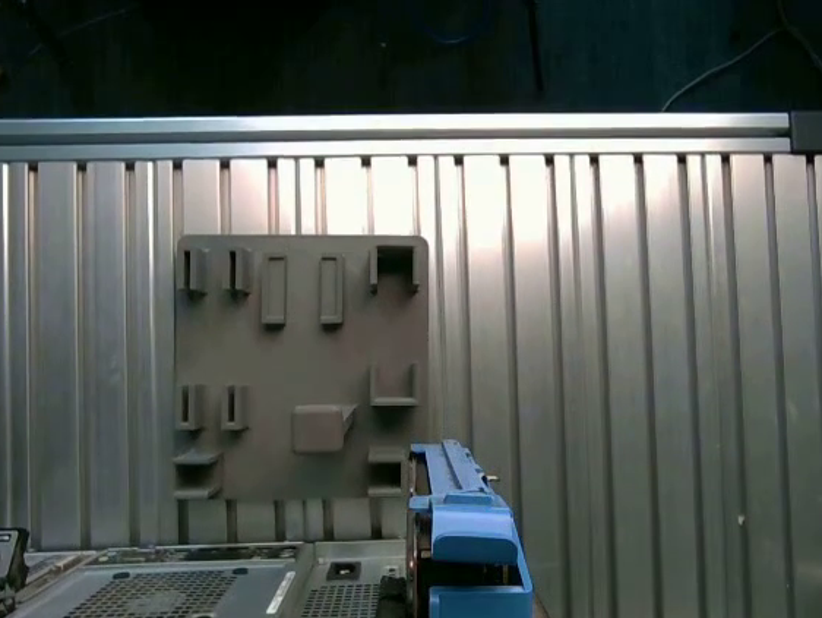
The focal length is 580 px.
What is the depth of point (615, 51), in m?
1.35
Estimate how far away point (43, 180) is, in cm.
47.6
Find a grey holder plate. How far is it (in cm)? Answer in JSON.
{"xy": [302, 330], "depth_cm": 47.4}
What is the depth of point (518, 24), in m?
1.34
